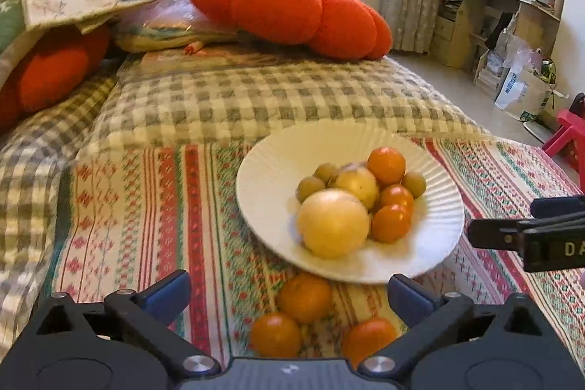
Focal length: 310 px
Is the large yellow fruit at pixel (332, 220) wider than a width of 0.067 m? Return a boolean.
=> False
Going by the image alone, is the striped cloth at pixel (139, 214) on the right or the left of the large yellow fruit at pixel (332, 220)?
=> Left
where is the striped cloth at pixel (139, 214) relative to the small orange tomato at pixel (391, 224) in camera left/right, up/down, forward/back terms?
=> Left: 0.242 m / up: 0.005 m / forward: 0.050 m
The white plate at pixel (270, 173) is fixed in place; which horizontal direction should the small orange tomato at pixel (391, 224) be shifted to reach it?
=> Left
